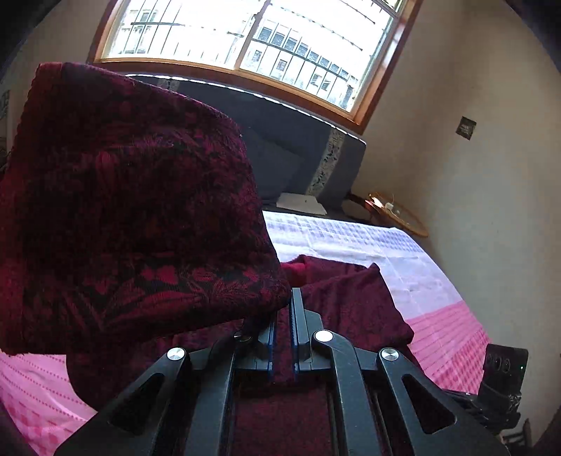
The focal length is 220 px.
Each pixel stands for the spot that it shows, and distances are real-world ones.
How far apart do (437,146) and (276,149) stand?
1.45 m

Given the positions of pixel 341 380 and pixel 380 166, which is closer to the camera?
pixel 341 380

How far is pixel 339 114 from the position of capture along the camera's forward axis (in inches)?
49.47

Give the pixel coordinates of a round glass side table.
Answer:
[396, 214]

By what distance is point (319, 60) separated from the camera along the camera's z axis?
1.17 m

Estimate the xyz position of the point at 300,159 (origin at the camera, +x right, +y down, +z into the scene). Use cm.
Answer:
(10.1, -42.2, 110.6)

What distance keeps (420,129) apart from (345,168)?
100.5 cm

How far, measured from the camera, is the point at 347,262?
44.0cm

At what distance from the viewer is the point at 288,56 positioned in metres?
1.10

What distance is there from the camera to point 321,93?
133.7cm

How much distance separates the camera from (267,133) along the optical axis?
104.2cm

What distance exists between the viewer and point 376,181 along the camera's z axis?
1696 millimetres

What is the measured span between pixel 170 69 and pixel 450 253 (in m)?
2.22

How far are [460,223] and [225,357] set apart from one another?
1808 mm

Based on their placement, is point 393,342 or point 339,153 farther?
point 339,153

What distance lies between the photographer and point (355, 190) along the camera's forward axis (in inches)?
65.97

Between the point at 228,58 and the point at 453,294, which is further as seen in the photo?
the point at 228,58

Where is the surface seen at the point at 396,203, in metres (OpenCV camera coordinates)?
(0.857, -0.252, 1.439)
